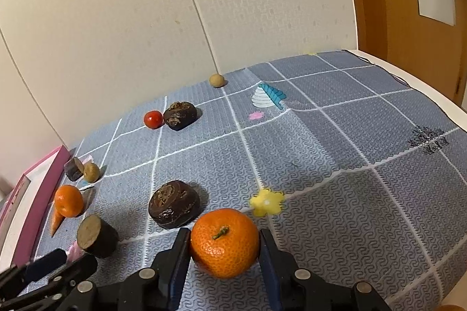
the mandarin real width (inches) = 1.4
